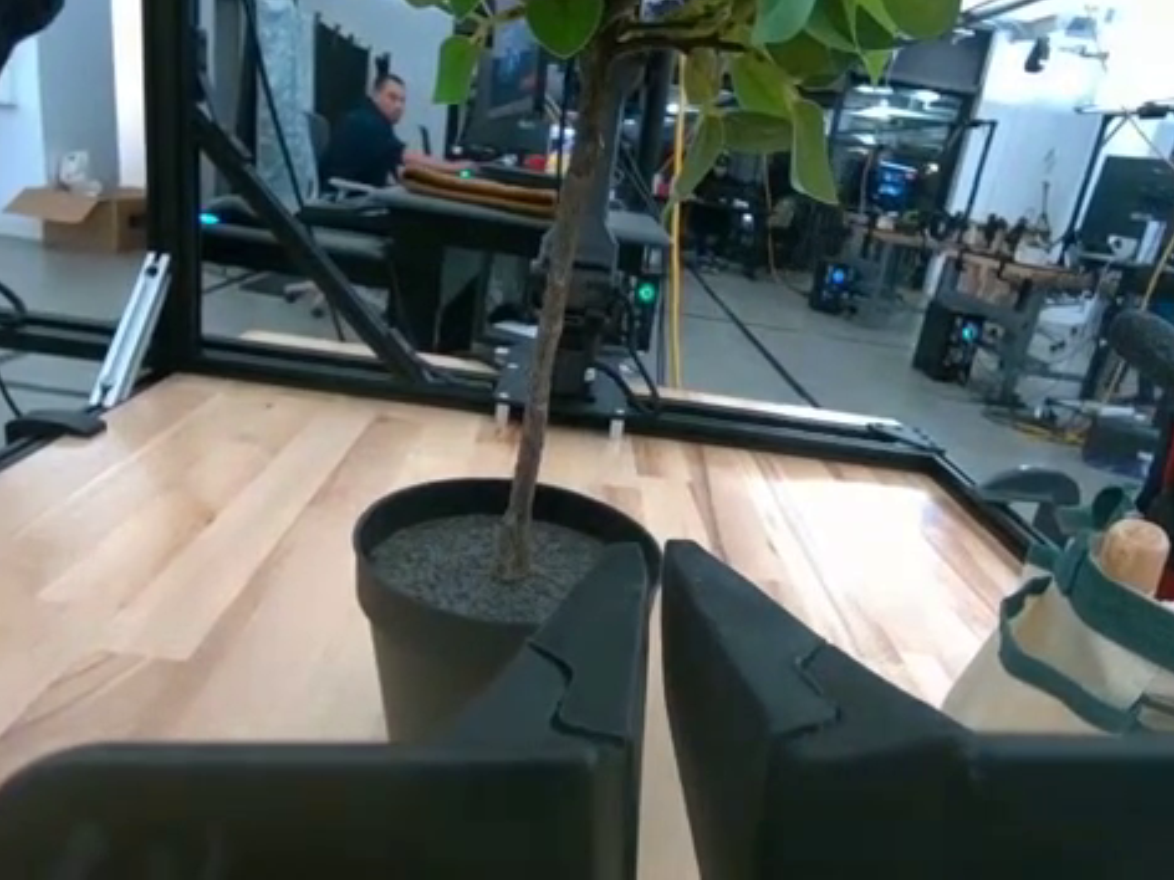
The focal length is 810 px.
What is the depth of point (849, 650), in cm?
46.2
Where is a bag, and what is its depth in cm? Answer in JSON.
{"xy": [1100, 660], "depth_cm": 25.7}
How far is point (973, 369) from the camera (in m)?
5.180
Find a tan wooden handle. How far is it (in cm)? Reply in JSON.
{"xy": [1135, 553], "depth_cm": 25.1}
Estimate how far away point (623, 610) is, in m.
0.081
